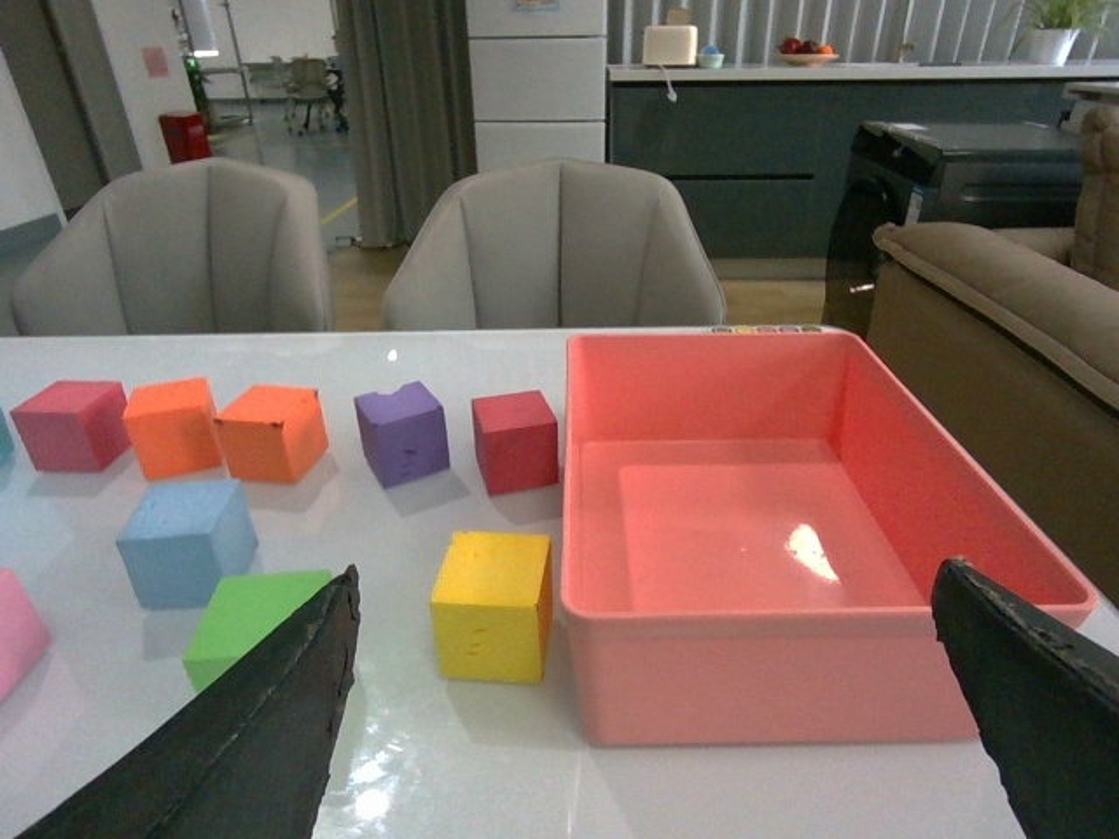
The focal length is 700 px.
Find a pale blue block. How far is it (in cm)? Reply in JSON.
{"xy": [187, 533], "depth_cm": 43.4}
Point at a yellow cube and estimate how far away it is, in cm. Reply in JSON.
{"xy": [492, 595], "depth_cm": 38.2}
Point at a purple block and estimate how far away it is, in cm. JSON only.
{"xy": [403, 423], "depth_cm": 56.0}
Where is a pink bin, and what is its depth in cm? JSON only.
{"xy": [766, 502], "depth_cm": 55.3}
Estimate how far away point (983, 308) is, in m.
1.269
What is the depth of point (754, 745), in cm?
37.1
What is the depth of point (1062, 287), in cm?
112.7
